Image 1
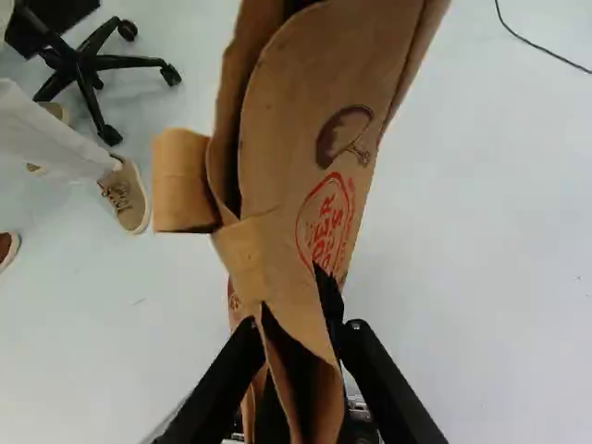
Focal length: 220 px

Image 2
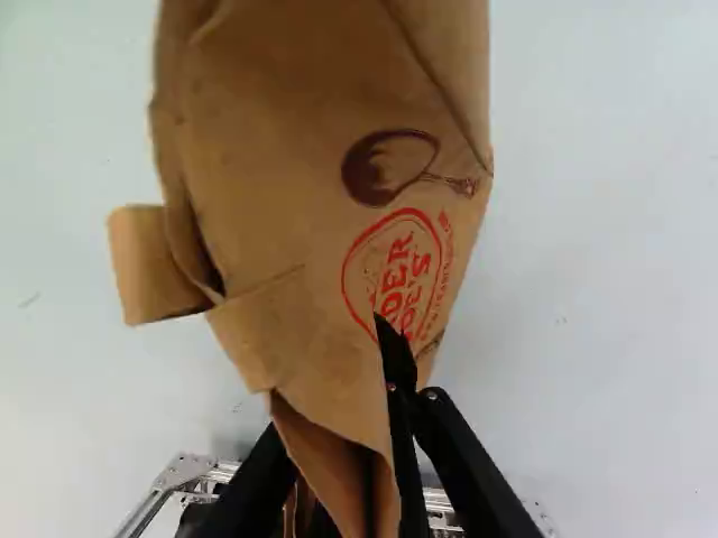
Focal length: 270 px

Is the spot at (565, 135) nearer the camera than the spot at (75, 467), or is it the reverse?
spot at (565, 135)
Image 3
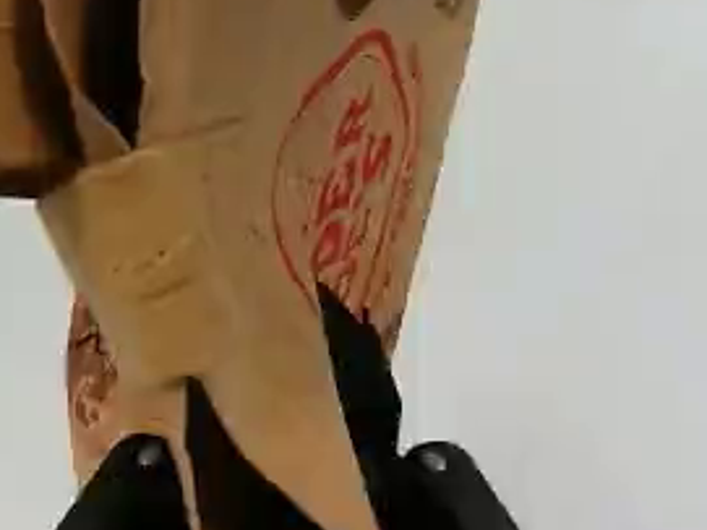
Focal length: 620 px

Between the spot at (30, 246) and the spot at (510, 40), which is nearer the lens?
spot at (30, 246)
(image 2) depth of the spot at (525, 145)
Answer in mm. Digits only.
341
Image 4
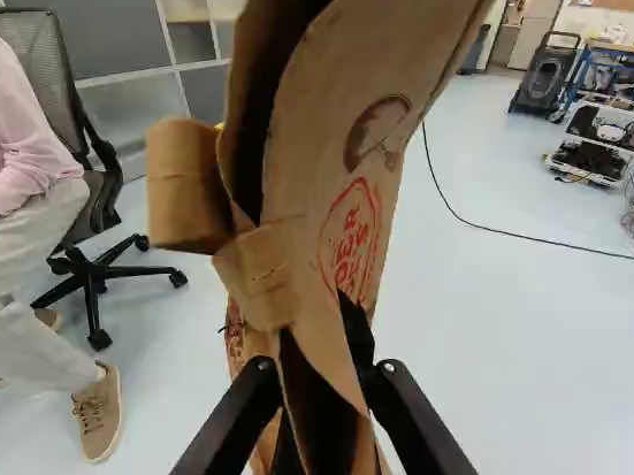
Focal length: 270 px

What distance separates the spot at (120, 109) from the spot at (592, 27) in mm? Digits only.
7413
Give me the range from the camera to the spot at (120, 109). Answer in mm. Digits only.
1772
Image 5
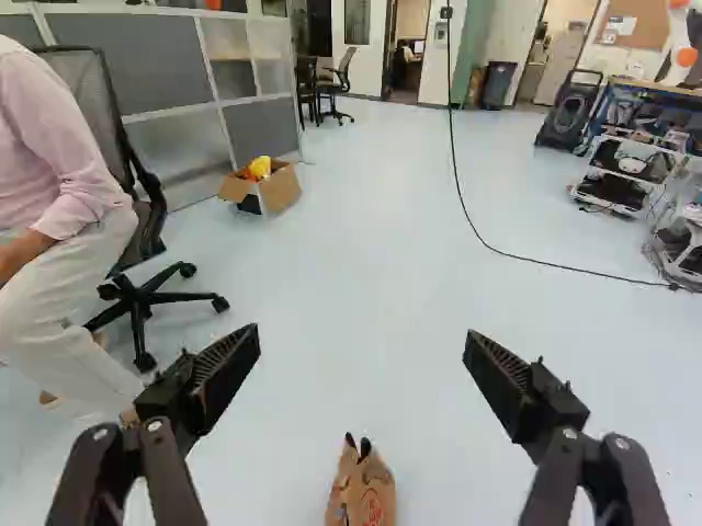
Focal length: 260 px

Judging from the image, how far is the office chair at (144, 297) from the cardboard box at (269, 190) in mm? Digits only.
1115
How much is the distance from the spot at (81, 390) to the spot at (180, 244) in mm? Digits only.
1297
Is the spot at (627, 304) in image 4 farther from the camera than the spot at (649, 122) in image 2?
Yes
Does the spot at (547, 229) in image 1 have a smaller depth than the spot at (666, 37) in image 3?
Yes
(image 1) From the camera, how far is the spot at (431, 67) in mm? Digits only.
1009
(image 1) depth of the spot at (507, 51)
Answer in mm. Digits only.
1047
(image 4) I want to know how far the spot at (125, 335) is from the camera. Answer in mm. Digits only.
1136
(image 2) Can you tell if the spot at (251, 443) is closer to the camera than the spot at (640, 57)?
No
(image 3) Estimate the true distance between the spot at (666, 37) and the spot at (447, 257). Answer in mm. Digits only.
815
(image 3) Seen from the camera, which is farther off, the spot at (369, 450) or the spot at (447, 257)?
spot at (447, 257)
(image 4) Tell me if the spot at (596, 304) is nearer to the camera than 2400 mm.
Yes
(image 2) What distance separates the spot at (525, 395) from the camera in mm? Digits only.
409
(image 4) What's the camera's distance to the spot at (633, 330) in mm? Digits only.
1079
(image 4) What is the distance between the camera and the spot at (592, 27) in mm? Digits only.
4678
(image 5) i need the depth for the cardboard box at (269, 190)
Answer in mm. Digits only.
1950
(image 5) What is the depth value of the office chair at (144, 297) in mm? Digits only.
1151
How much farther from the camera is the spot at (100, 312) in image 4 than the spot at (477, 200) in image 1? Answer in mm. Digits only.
375
